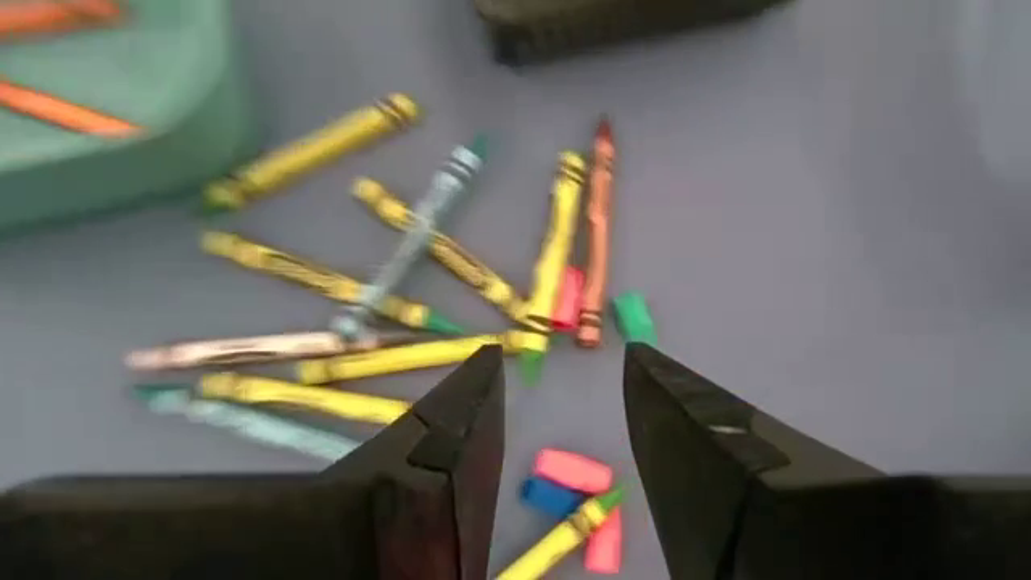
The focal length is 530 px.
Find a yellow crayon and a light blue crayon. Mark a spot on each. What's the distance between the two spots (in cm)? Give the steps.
Yellow crayon: pixel (384, 118), depth ≈ 19.5 cm
Light blue crayon: pixel (453, 178), depth ≈ 19.7 cm
Gap across the image ≈ 3.4 cm
Depth gap = 19.7 - 19.5 = 0.2 cm
Distance = √(gap across the image² + depth gap²) = √(3.4² + 0.2²) = 3.4 cm
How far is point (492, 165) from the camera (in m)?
0.205
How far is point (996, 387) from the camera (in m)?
0.213
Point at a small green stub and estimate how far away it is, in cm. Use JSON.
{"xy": [635, 323], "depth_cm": 19.3}
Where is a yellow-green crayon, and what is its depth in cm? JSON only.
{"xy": [371, 192], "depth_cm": 19.1}
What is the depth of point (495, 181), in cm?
20.4
